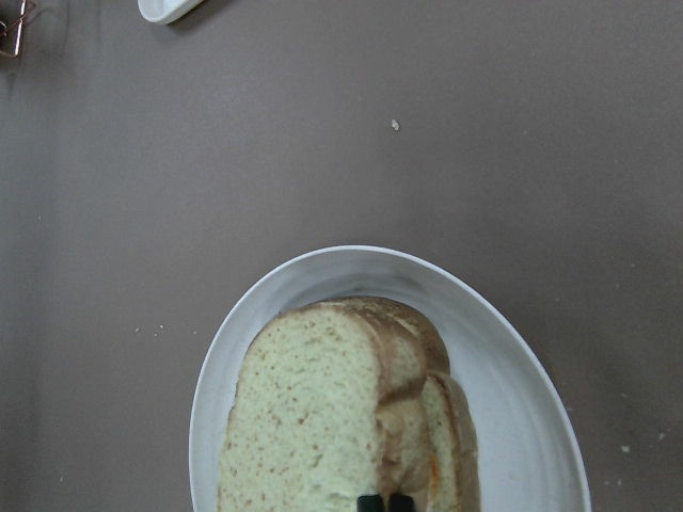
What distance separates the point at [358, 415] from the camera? I'd say 0.145 m.
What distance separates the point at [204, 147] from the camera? I'd say 0.338 m.
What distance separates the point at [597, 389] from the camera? I'd say 0.189 m.
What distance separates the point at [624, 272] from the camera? I'd say 0.187 m.
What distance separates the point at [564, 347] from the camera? I'd say 0.197 m.
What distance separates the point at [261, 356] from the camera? I'd say 0.172 m.
